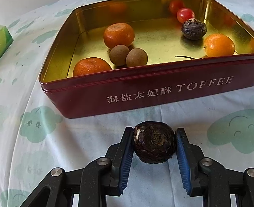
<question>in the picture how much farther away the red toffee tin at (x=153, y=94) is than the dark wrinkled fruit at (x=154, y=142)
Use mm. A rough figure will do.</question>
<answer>32</answer>
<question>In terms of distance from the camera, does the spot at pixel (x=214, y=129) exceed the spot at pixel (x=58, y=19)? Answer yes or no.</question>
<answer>no</answer>
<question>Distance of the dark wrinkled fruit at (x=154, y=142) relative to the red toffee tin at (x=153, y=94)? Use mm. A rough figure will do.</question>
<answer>47</answer>
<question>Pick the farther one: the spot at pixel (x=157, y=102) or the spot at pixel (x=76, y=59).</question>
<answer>spot at pixel (x=76, y=59)</answer>
